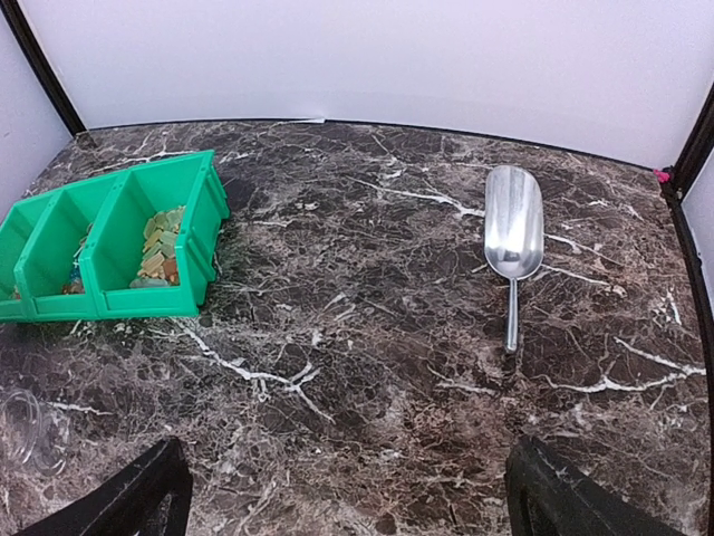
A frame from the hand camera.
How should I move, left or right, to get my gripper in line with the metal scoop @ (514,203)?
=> Right
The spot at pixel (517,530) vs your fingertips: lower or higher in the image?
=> Lower
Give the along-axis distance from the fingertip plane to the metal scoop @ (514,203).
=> ~25.5 cm
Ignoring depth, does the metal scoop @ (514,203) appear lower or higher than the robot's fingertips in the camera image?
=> Higher
